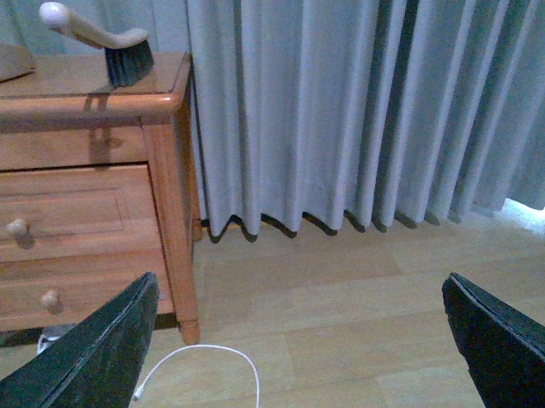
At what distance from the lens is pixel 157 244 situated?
1.763 ft

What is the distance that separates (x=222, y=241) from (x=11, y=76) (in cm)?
67.3

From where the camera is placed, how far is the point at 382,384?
676 mm

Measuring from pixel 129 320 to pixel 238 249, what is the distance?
96.1cm

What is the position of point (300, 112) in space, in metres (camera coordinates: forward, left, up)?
(0.830, -0.066, 0.215)

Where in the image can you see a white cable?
[203,346]

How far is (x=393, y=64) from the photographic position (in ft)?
2.633

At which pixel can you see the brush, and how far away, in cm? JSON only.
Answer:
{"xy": [112, 45], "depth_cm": 43.3}

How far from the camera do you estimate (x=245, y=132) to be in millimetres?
833

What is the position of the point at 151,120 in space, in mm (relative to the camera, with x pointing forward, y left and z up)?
(450, 155, 107)

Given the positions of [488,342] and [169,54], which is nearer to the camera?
[488,342]

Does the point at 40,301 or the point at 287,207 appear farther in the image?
the point at 287,207

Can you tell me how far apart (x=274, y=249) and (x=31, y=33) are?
0.758 meters

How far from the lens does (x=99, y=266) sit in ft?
1.772

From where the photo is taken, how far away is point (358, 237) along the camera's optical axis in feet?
3.557

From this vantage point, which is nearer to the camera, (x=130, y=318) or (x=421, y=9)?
(x=130, y=318)

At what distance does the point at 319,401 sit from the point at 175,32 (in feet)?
2.572

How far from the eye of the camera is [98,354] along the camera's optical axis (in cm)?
7.1

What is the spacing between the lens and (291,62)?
0.799 metres
